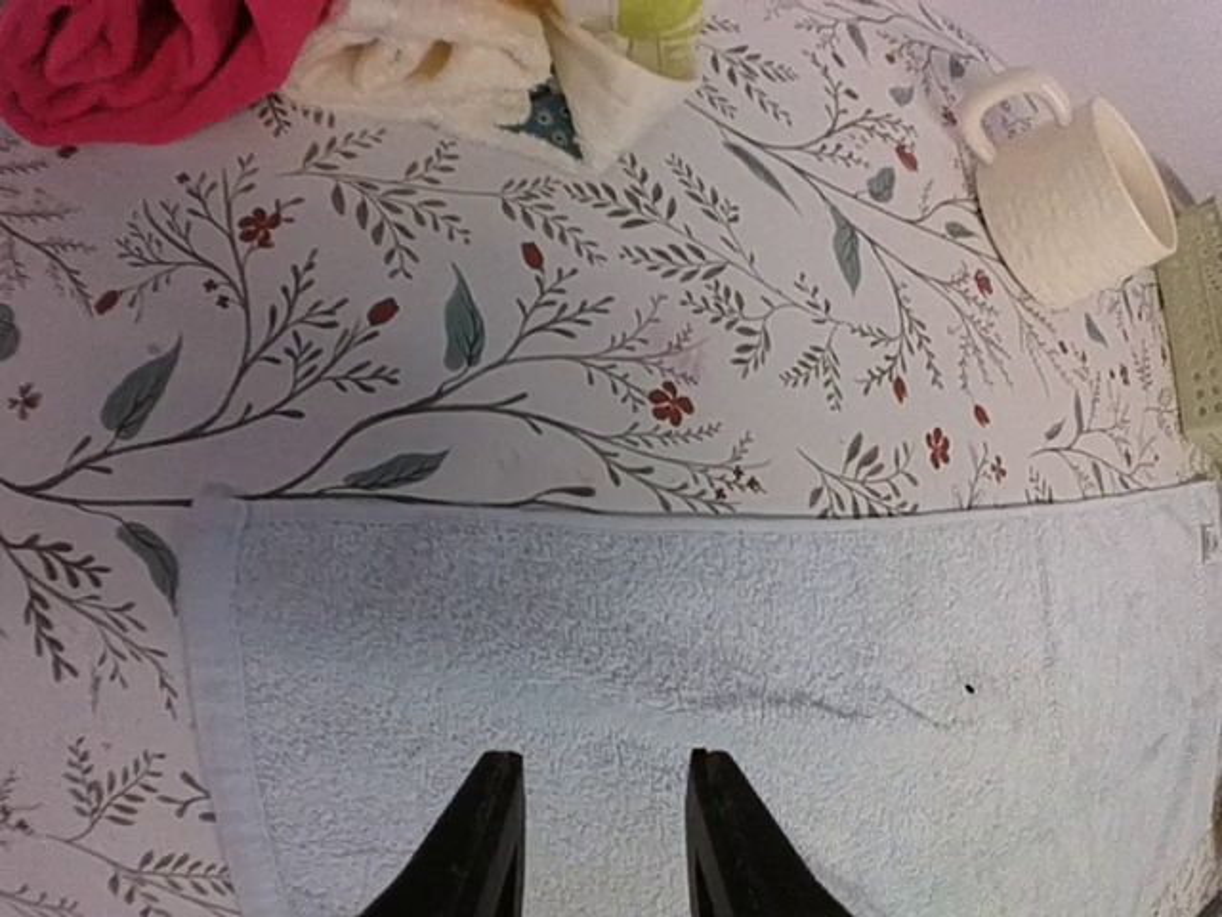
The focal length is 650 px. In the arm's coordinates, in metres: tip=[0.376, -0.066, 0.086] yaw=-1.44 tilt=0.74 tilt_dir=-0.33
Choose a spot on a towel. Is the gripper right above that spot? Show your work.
Towel: at (965, 705)
Going straight down, the gripper lands at: (495, 694)
Gap right in the picture ~ 0.196 m
Gap up in the picture ~ -0.029 m
Picture right, in the arm's axes = (cos(yaw), sin(yaw)) = (cos(-1.44), sin(-1.44)) = (0.130, -0.991)
Picture up, in the arm's axes = (-sin(yaw), cos(yaw)) = (0.991, 0.130)
Move = gap right * picture right + gap up * picture up = 0.196 * (0.130, -0.991) + (-0.029) * (0.991, 0.130) = (-0.003, -0.198) m
New position = tip + move = (0.376, -0.066) + (-0.003, -0.198) = (0.373, -0.264) m
Length of the move = sqrt((-0.003)**2 + (-0.198)**2) = 0.198 m
Lined up (within 0.02 m)? 0.198 >= 0.02, so no
